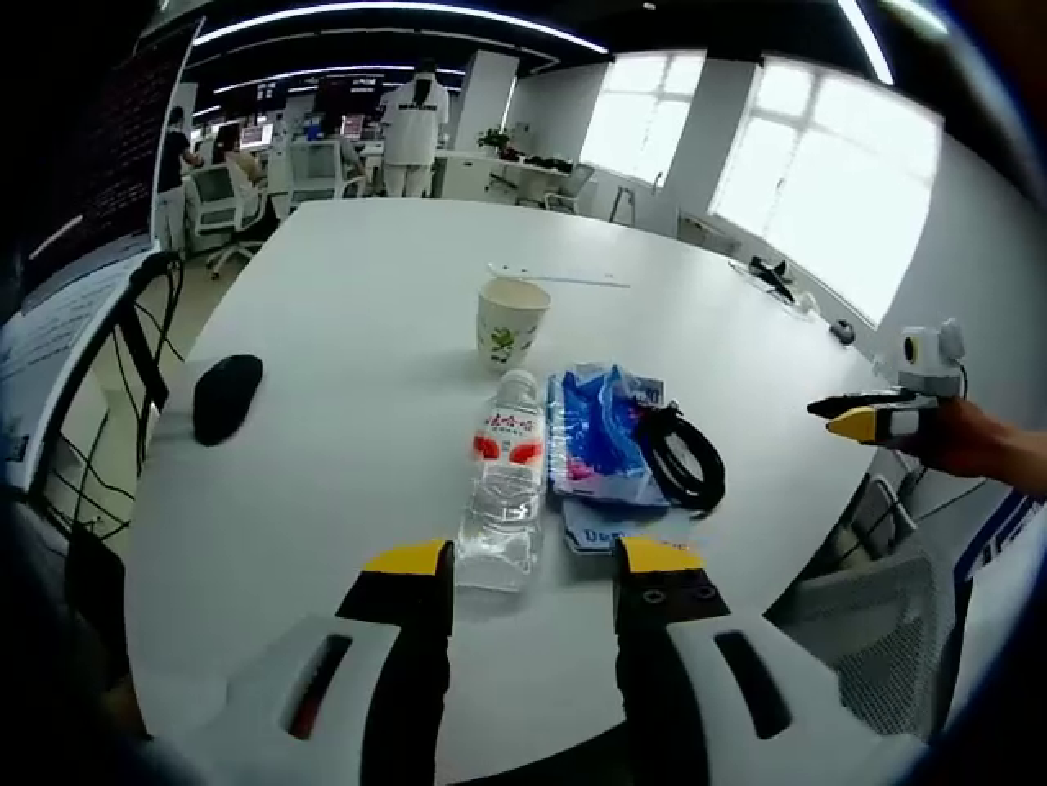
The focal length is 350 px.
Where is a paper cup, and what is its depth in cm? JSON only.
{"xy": [507, 326], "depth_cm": 31.7}
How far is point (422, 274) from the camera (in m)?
0.496
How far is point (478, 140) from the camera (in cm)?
300.8
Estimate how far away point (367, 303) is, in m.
0.400
